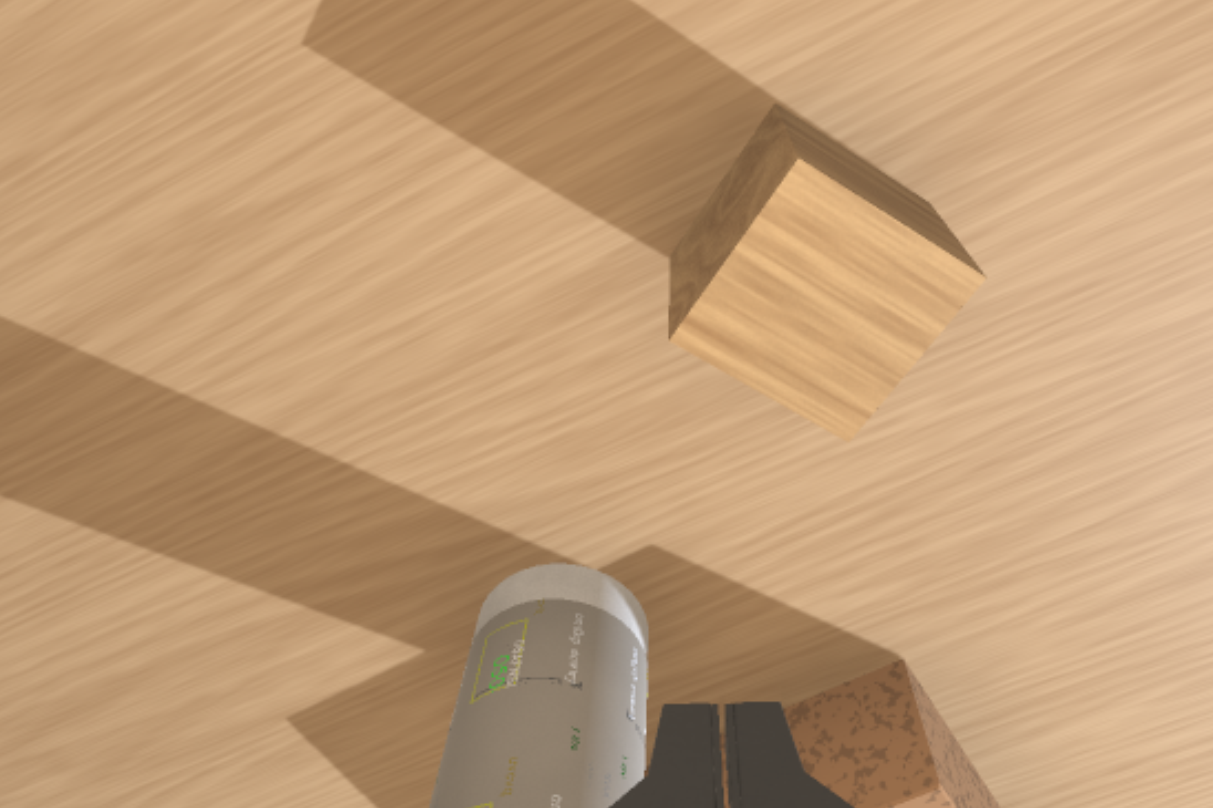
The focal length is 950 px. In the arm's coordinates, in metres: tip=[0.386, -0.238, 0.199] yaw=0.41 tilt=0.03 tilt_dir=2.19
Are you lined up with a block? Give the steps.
Block: at (815, 277)
Going straight down, the gripper lands at: (699, 338)
Gap right in the picture ≈ 0.024 m
Gap up in the picture ≈ 0.037 m
Picture right, in the arm's axes = (cos(yaw), sin(yaw)) = (cos(0.41), sin(0.41)) = (0.917, 0.399)
Picture up, in the arm's axes = (-sin(yaw), cos(yaw)) = (-0.399, 0.917)
Move = gap right * picture right + gap up * picture up = 0.024 * (0.917, 0.399) + 0.037 * (-0.399, 0.917) = (0.007, 0.044) m
Target = tip + move = (0.386, -0.238) + (0.007, 0.044) = (0.393, -0.194) m
Length of the move = sqrt(0.007^2 + 0.044^2) = 0.045 m
Lined up (within 0.02 m)? 0.045 >= 0.02, so no
